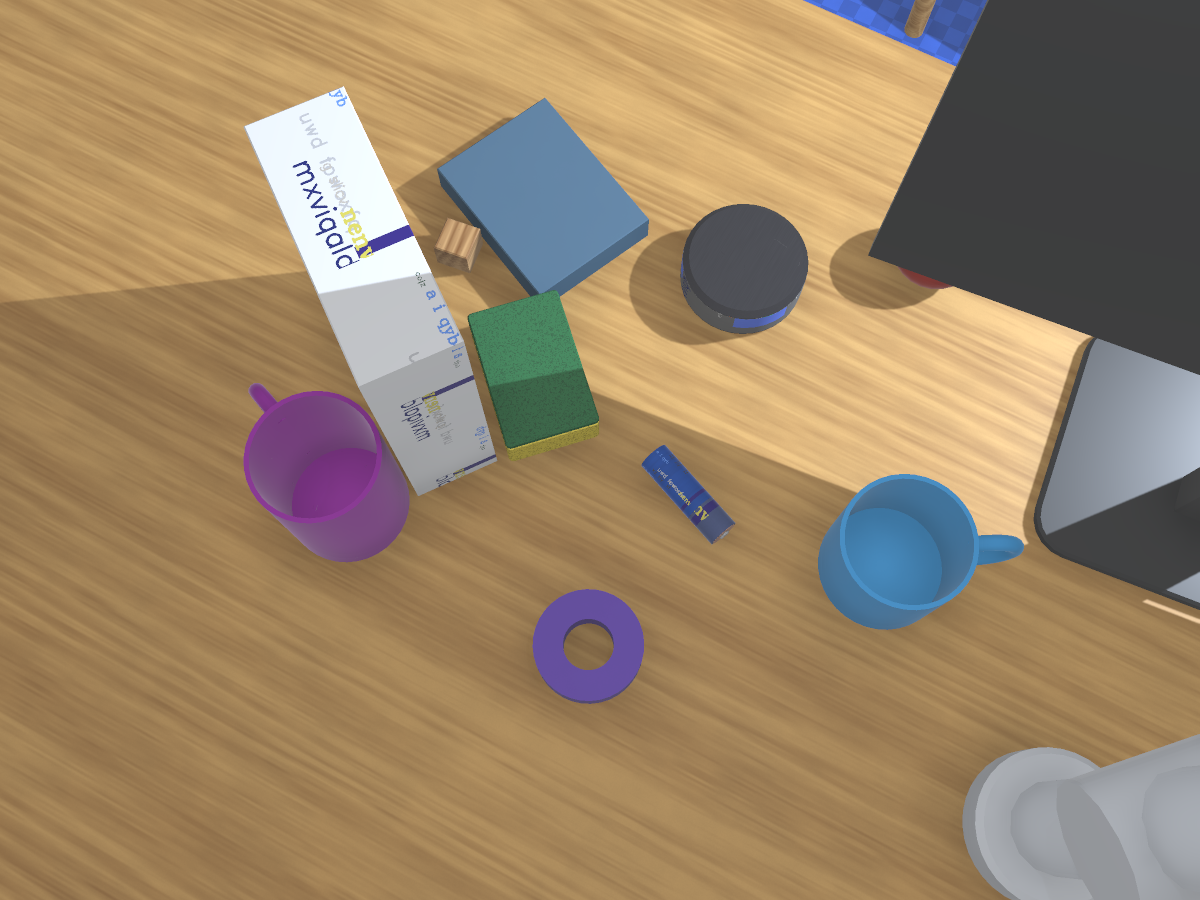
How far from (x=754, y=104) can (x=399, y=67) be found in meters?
0.263

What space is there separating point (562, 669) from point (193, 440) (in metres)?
0.295

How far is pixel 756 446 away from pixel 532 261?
0.646ft

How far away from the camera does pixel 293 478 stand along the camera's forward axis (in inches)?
32.06

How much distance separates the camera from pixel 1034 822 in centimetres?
69.3

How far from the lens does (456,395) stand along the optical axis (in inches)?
27.13

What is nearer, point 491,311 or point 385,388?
point 385,388

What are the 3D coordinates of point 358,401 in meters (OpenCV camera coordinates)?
(-0.164, -0.033, 0.844)

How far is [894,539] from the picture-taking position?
813 millimetres

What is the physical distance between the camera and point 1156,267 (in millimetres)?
617

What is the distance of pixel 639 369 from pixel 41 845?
482mm

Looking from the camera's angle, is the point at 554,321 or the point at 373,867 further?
the point at 554,321

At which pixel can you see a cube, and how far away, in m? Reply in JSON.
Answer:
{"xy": [458, 245], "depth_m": 0.851}

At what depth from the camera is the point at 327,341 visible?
857mm

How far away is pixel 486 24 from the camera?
930 mm

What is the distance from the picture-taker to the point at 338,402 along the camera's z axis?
73.6cm

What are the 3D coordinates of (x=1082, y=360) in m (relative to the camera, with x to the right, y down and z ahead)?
(0.329, -0.061, 0.847)

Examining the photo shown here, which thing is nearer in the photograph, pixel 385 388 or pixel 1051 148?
pixel 1051 148
